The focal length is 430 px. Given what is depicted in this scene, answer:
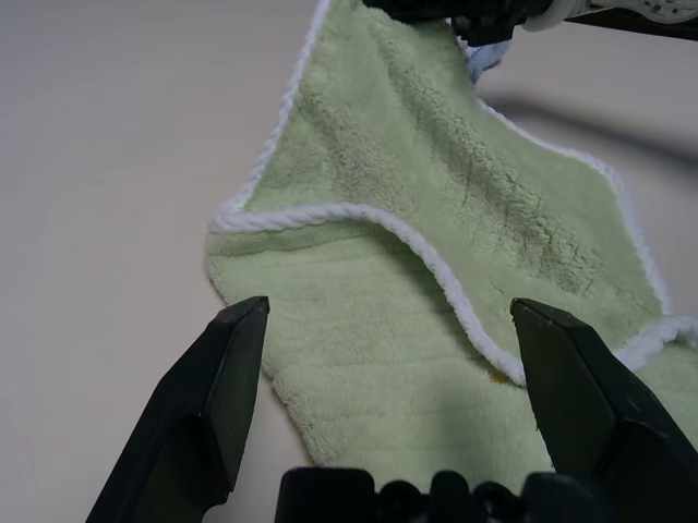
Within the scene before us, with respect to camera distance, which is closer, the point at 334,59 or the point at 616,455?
the point at 616,455

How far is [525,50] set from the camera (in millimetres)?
408

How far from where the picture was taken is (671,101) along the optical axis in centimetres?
34.2

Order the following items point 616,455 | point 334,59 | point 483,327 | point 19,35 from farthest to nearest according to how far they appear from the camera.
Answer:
point 19,35
point 334,59
point 483,327
point 616,455

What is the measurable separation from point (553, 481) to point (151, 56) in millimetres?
415

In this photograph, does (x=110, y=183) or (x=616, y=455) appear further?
(x=110, y=183)

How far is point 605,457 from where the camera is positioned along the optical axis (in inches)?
2.87

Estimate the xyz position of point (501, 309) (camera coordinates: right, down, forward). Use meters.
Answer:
(0.064, 0.019, 0.183)

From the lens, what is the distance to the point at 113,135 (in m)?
0.27

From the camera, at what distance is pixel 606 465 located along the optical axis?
0.243 ft

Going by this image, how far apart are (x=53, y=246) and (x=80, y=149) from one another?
0.09 metres

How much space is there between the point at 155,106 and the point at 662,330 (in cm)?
32.1

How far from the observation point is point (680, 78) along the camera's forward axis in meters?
0.37

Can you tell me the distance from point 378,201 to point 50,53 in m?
0.33

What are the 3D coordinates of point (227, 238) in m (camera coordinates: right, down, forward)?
(-0.056, -0.013, 0.198)

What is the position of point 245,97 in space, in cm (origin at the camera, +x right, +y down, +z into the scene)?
(-7.5, -12.3, 31.0)

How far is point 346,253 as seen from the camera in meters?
0.20

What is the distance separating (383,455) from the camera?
0.14 metres

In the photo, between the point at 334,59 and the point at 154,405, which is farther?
the point at 334,59

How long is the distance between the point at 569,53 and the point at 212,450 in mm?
468

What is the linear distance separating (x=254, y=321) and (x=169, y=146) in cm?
19.7

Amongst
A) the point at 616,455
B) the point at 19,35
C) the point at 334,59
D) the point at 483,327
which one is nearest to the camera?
the point at 616,455

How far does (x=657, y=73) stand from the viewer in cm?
38.0
